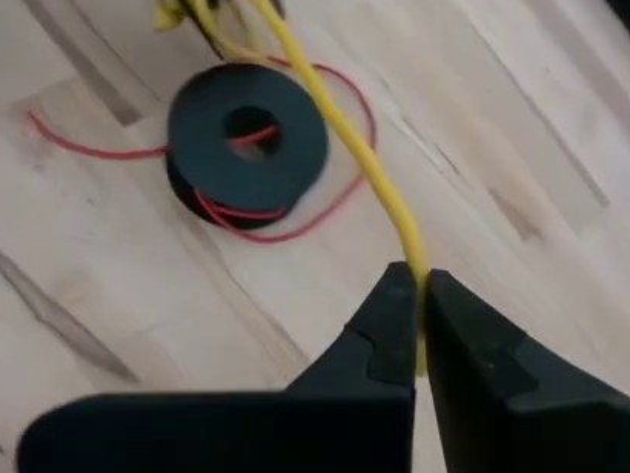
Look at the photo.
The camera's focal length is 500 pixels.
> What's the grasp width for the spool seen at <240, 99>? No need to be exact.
7 cm
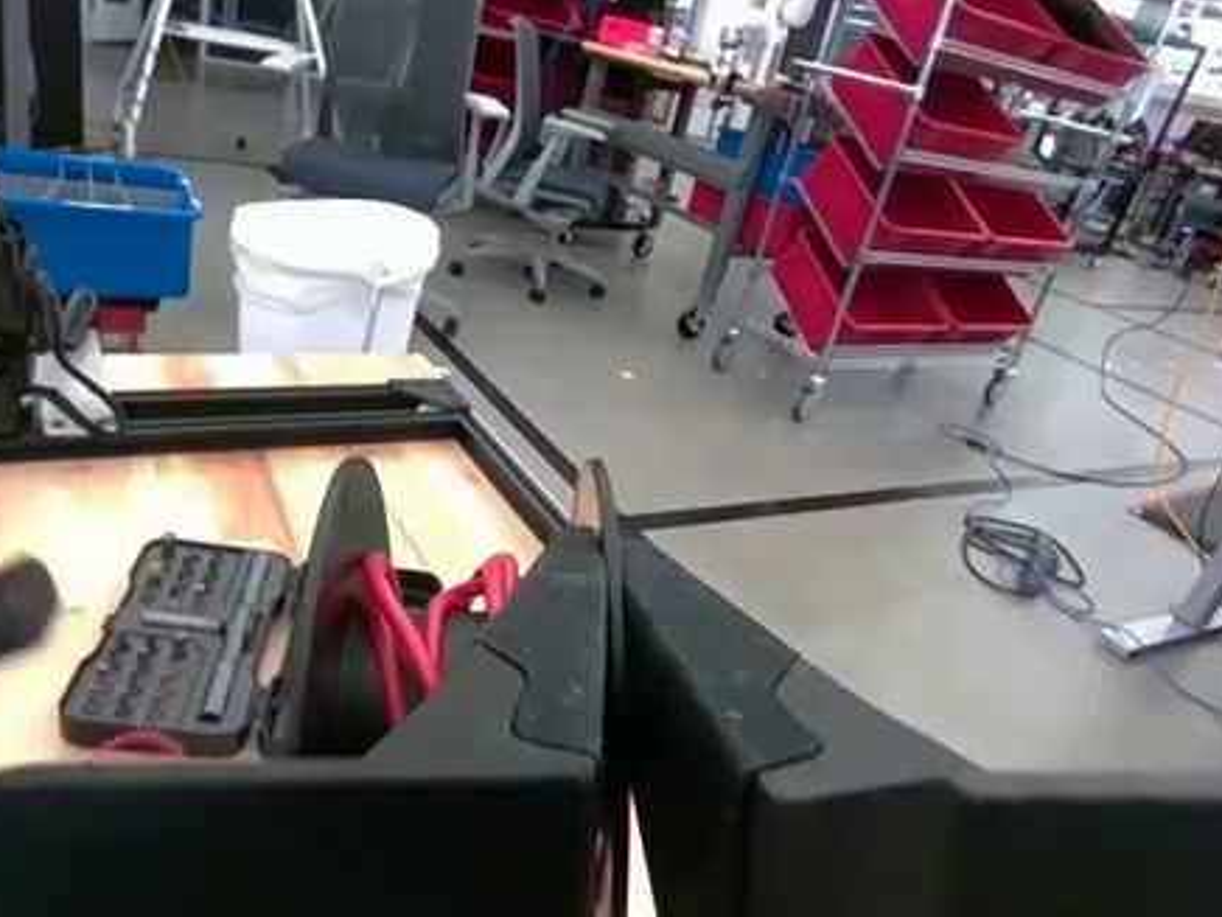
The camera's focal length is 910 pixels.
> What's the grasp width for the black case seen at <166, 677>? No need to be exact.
9 cm
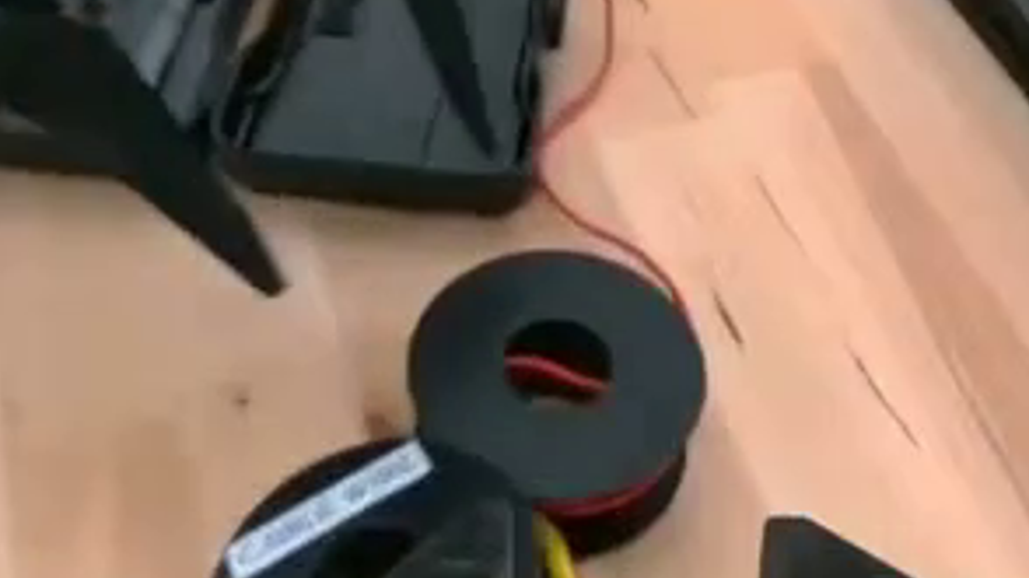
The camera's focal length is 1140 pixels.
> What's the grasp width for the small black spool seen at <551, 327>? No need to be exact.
7 cm
